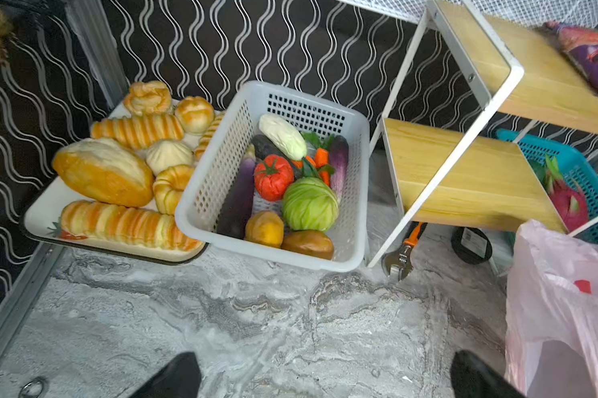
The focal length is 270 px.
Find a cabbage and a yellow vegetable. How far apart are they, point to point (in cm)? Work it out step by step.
Cabbage: at (311, 208), depth: about 43.1 cm
Yellow vegetable: at (265, 224), depth: about 39.1 cm
Difference across the image: about 6.7 cm
Depth difference = 43.1 - 39.1 = 4.0 cm
Distance = sqrt(difference across the image^2 + depth difference^2) = sqrt(6.7^2 + 4.0^2) = 7.8 cm
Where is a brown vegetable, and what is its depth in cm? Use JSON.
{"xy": [308, 242], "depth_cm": 42.1}
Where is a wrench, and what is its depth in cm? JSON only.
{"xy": [32, 391], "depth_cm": 30.8}
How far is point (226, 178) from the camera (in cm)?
47.0
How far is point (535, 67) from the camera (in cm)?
29.4
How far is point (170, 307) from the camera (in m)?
0.387
